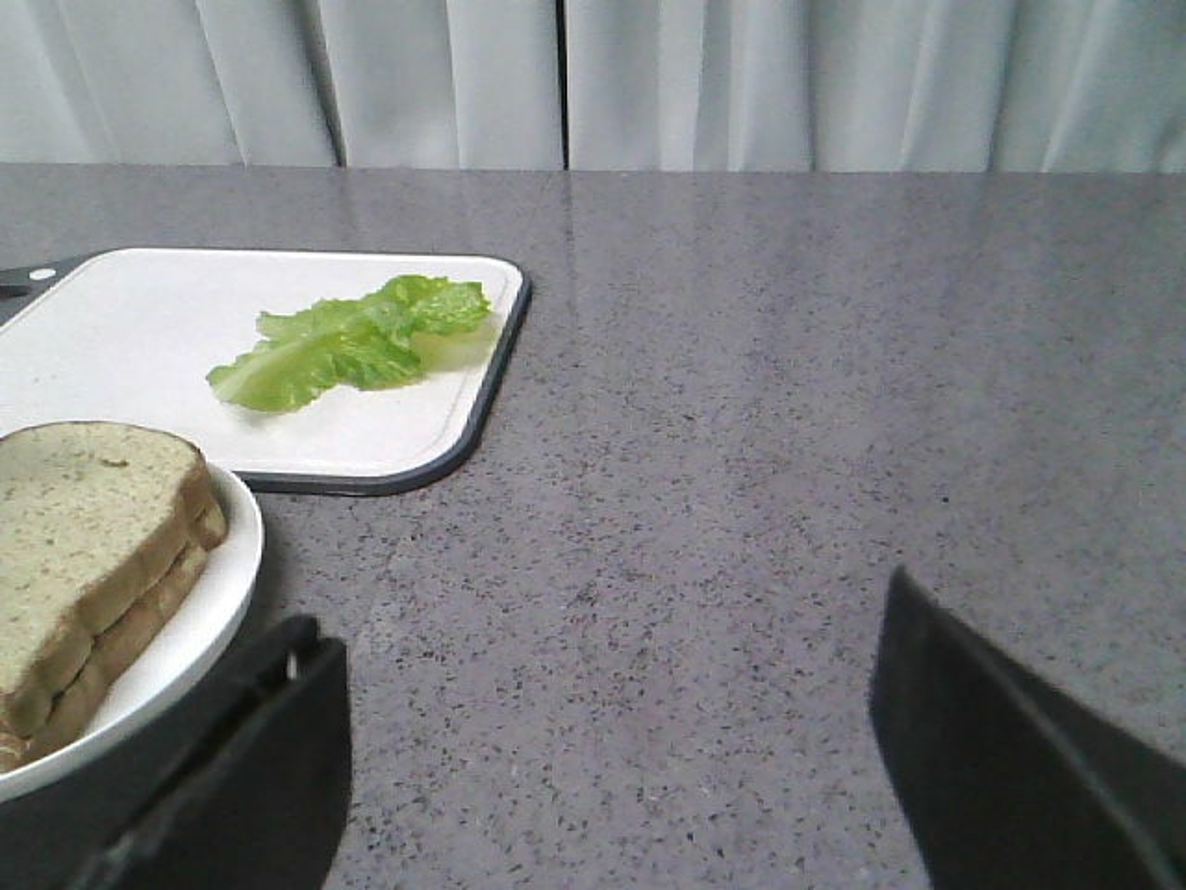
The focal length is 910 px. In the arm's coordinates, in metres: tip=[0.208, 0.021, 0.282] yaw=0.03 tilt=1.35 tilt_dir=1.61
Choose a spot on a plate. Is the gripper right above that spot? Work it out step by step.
Plate: pixel (214, 601)
Going straight down, the gripper lands: below the image
Error right in the image ~ -0.159 m
Error up in the image ~ 0.181 m
Image right, in the arm's axes = (cos(yaw), sin(yaw)) = (cos(0.03), sin(0.03)) = (1.000, 0.030)
Image up, in the arm's axes = (-sin(yaw), cos(yaw)) = (-0.030, 1.000)
Move = error right * image right + error up * image up = -0.159 * (1.000, 0.030) + 0.181 * (-0.030, 1.000) = (-0.164, 0.176) m
New position = tip + move = (0.208, 0.021) + (-0.164, 0.176) = (0.044, 0.197) m
Length of the move = sqrt((-0.164)**2 + 0.176**2) = 0.241 m
Lined up (within 0.02 m)? 0.241 >= 0.02, so no
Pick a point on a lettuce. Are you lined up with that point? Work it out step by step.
Lettuce: pixel (354, 342)
Going straight down, the gripper lands: below the image
Error right in the image ~ -0.137 m
Error up in the image ~ 0.355 m
Image right, in the arm's axes = (cos(yaw), sin(yaw)) = (cos(0.03), sin(0.03)) = (1.000, 0.030)
Image up, in the arm's axes = (-sin(yaw), cos(yaw)) = (-0.030, 1.000)
Move = error right * image right + error up * image up = -0.137 * (1.000, 0.030) + 0.355 * (-0.030, 1.000) = (-0.148, 0.351) m
New position = tip + move = (0.208, 0.021) + (-0.148, 0.351) = (0.060, 0.372) m
Length of the move = sqrt((-0.148)**2 + 0.351**2) = 0.381 m
Lined up (within 0.02 m)? 0.381 >= 0.02, so no
